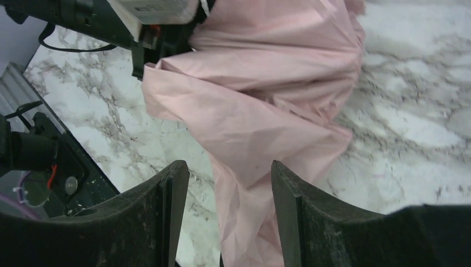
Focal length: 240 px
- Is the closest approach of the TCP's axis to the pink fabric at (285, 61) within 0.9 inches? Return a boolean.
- false
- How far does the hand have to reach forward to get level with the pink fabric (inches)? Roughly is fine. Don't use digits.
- three inches
